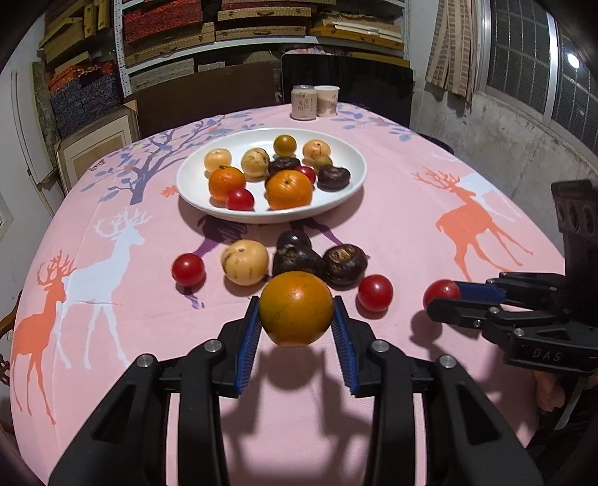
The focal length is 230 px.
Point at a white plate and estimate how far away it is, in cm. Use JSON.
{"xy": [194, 187], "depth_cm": 27.9}
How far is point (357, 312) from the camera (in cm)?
17.9
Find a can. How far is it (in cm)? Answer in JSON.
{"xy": [303, 101], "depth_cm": 49.1}
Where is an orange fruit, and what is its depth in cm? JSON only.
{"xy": [296, 308], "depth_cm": 9.9}
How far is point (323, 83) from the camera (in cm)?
112.6
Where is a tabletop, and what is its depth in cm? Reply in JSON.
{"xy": [392, 232], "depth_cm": 24.4}
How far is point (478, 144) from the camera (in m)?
1.03
